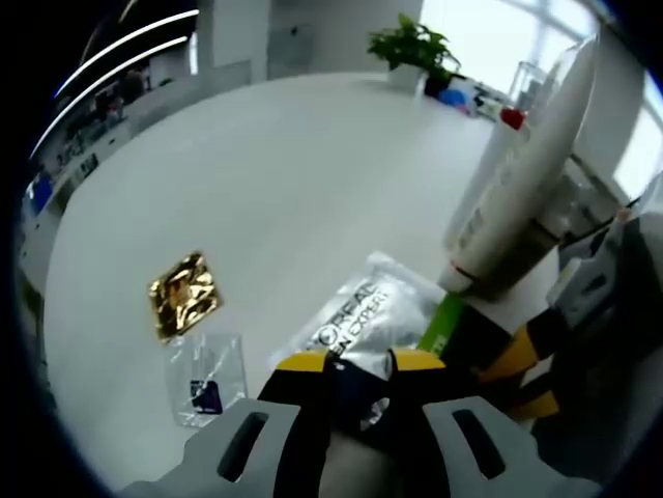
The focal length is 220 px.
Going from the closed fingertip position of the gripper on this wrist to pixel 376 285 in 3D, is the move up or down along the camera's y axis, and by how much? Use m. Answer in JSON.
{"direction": "up", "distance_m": 0.029}

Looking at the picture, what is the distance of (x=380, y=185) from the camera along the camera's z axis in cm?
23.0

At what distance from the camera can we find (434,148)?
1.042 ft

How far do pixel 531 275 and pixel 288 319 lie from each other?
23.5 centimetres

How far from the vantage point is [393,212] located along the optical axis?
0.205m

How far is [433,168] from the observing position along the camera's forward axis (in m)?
0.271

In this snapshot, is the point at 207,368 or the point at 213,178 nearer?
the point at 207,368

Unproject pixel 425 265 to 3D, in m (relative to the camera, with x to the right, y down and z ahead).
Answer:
(0.057, 0.008, 0.170)

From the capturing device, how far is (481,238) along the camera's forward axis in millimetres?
108

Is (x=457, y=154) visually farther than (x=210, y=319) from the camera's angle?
Yes

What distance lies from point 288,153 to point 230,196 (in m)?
0.104

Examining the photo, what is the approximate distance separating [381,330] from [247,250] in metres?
0.119

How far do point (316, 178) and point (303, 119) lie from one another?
0.701ft

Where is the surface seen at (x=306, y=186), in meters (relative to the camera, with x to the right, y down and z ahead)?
(-0.049, -0.072, 0.217)

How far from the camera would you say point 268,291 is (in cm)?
14.4

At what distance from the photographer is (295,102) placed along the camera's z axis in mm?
435

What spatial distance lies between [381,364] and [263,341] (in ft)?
0.243

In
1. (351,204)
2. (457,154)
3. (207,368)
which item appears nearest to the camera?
(207,368)

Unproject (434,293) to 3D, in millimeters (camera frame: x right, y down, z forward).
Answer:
(60, 28, 153)

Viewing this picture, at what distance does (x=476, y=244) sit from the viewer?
0.112 meters

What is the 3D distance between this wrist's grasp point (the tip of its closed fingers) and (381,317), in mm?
27

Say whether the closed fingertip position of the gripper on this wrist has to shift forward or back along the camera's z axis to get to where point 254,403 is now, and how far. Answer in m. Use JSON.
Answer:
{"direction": "back", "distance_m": 0.067}

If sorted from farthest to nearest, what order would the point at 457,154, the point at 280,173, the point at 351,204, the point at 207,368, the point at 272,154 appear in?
1. the point at 457,154
2. the point at 272,154
3. the point at 280,173
4. the point at 351,204
5. the point at 207,368

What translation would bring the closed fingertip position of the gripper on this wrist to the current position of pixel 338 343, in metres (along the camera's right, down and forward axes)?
(-0.007, 0.003, 0.002)

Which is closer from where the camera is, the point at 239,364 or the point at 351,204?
the point at 239,364

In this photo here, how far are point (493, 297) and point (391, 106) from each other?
52.3cm

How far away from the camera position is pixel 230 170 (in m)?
0.231
